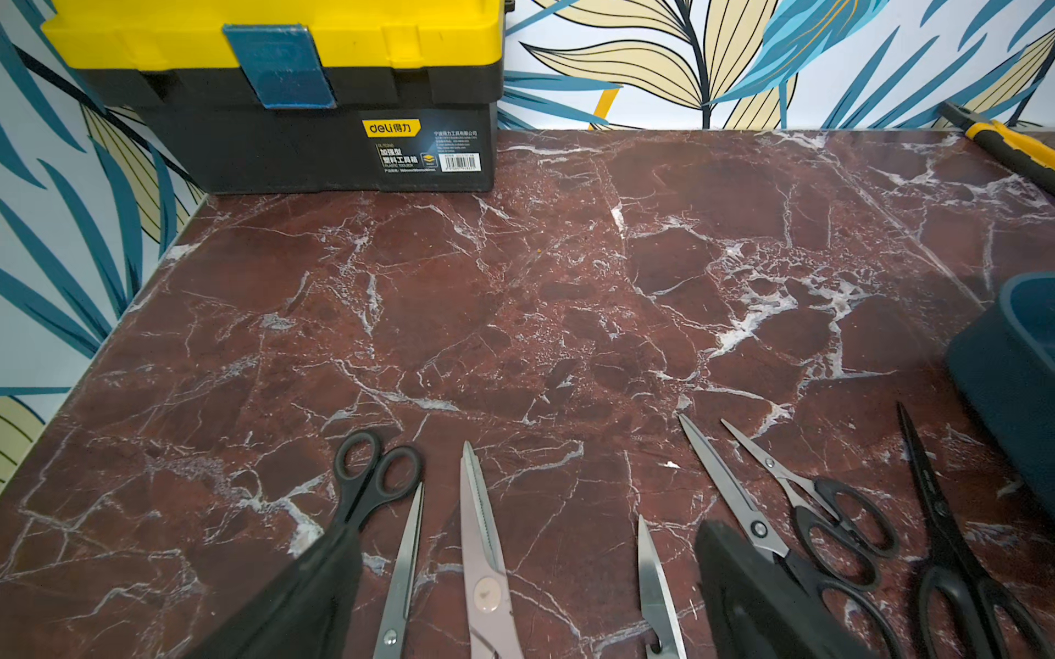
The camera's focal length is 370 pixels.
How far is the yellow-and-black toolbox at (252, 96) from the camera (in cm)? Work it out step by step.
True size ≈ 34.2 cm
Opposite edges: (101, 96), (500, 96)
Size in pixels = 500 - 101 = 399 px
Distance from the camera = focal length · true size / size in pixels = 370 · 34.2 / 399 = 31.7 cm
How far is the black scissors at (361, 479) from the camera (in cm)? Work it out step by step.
True size ≈ 5.7 cm
Opposite edges: (334, 472), (410, 493)
Size in pixels = √((410 - 334)² + (493 - 472)²) = 79 px
Distance from the camera = focal length · true size / size in pixels = 370 · 5.7 / 79 = 26.7 cm
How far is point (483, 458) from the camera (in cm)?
26.7
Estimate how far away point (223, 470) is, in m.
0.26
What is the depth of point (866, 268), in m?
0.36
